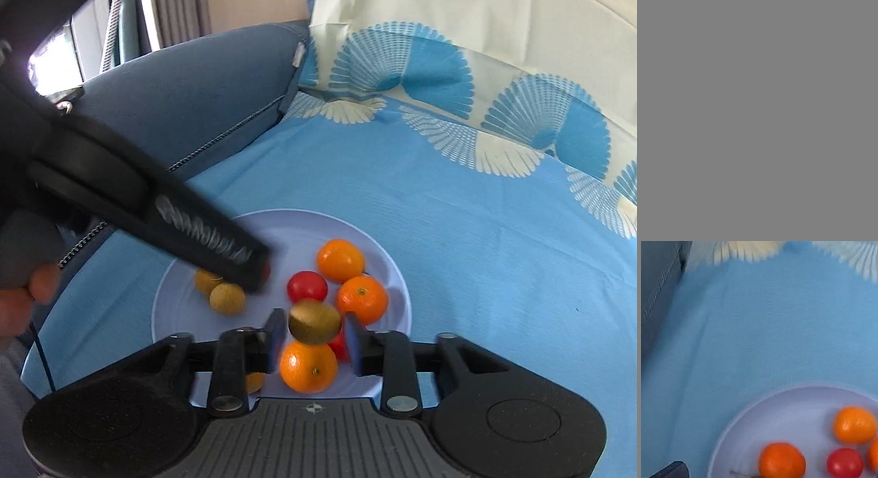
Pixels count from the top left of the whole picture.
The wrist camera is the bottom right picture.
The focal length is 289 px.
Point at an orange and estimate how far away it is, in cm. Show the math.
Position in the image: (782, 464)
Edges: (758, 465), (806, 465)
Size in pixels = 806 - 758 = 48 px
Real size ≈ 3.7 cm
Depth = focal length · real size / size in pixels = 289 · 3.7 / 48 = 22.3 cm
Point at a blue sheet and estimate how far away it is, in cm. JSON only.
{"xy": [870, 338], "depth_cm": 33.7}
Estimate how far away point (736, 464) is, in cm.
22.5
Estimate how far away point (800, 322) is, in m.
0.337
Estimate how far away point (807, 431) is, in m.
0.253
